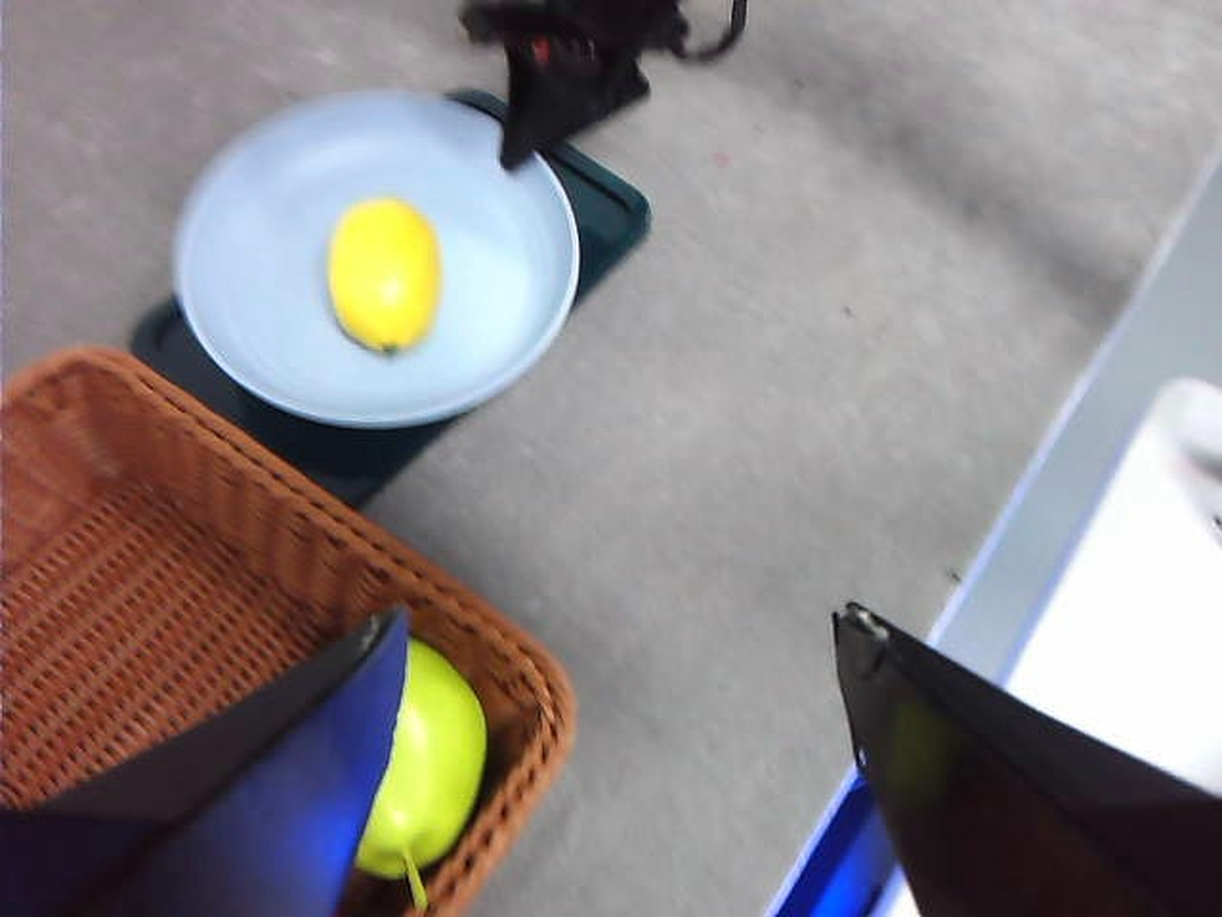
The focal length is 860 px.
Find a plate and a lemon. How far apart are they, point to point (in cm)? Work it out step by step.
Plate: at (260, 211), depth ≈ 49.8 cm
Lemon: at (384, 266), depth ≈ 43.5 cm
Gap across the image ≈ 9.9 cm
Depth gap = 49.8 − 43.5 = 6.3 cm
Straight-line distance = √(gap across the image² + depth gap²) = √(9.9² + 6.3²) = 11.7 cm
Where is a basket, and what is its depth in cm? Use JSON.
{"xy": [176, 568], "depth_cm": 40.6}
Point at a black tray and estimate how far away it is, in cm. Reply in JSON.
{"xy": [354, 463], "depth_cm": 43.7}
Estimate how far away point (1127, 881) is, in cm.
6.2
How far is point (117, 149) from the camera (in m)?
0.531
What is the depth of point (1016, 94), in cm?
59.1
